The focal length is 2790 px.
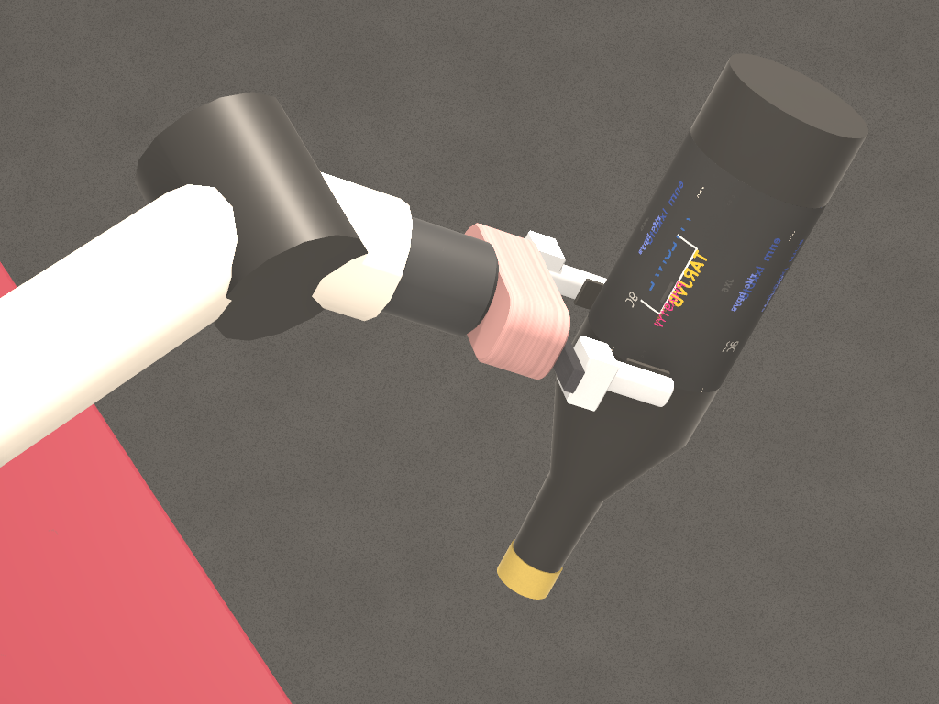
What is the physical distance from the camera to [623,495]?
2578 mm

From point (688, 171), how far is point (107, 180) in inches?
57.03

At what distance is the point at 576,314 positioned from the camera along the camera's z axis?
2.658 m

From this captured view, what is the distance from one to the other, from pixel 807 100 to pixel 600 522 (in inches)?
49.27

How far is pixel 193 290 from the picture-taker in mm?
1254

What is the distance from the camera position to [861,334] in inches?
104.37

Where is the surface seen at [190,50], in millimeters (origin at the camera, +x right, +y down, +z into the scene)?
(-278, -300, 2782)

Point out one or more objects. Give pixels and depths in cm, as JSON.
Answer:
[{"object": "bottle", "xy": [690, 290], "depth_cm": 135.1}]

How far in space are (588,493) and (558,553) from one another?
4.1 cm

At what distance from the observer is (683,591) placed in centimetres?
253.7

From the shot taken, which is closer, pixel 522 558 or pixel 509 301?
pixel 509 301

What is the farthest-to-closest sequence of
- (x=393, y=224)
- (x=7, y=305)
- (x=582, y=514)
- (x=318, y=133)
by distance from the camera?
(x=318, y=133)
(x=582, y=514)
(x=393, y=224)
(x=7, y=305)

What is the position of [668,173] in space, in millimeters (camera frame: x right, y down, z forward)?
(97, -87, 1365)

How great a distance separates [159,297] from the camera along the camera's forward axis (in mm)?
1240

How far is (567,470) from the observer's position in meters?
1.417

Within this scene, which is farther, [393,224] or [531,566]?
[531,566]

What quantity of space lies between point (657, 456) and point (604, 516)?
1173 mm

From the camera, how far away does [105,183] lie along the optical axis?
2716 mm
